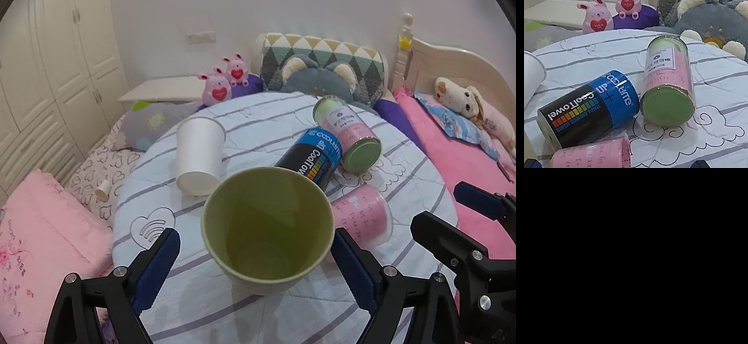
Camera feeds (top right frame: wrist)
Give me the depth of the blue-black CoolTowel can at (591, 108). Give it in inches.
about 9.2 in

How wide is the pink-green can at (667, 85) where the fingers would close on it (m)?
about 0.058 m

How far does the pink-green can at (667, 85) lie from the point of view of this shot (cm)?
about 23.7 cm

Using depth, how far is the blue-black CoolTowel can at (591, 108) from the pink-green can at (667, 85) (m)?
about 0.084 m

